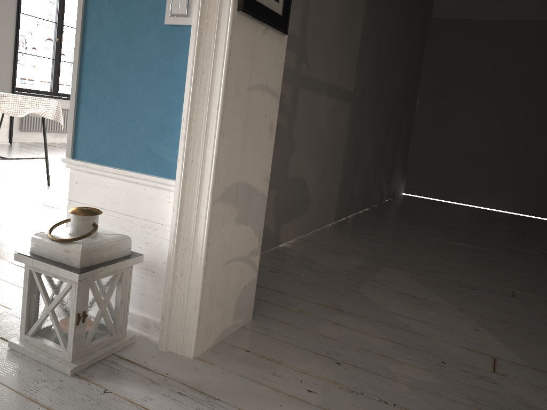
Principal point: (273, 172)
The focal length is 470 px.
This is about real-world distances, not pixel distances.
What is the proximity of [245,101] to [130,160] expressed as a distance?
1.60ft

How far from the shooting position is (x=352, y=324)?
208cm

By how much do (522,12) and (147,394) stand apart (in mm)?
6888

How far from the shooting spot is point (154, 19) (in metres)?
1.67

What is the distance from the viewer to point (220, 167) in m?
1.58

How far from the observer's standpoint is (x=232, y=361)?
165 cm

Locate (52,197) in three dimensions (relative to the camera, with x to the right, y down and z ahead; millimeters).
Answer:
(-1803, 204, 3848)

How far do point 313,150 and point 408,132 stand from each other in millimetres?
3675

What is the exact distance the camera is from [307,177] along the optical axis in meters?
3.53

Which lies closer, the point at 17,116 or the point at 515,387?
the point at 515,387

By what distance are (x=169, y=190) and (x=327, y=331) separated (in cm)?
90

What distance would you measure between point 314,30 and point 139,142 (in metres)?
1.86

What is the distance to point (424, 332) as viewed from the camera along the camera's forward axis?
82.7 inches

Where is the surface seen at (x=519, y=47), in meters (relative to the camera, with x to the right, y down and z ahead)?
(3.36, -1.71, 6.45)

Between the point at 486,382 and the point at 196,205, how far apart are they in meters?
1.23

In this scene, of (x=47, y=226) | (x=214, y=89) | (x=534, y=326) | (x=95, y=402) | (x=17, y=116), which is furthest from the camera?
(x=17, y=116)

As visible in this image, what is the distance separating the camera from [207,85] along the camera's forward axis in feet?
5.06

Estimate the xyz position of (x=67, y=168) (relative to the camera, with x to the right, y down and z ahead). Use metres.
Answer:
(-2.38, -0.04, 5.44)

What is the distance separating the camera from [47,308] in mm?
1497

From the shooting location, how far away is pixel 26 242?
2645 mm

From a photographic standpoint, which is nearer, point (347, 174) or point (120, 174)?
point (120, 174)

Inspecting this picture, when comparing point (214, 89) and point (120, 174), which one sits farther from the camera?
point (120, 174)

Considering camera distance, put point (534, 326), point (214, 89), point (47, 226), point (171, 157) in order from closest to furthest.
1. point (214, 89)
2. point (171, 157)
3. point (534, 326)
4. point (47, 226)
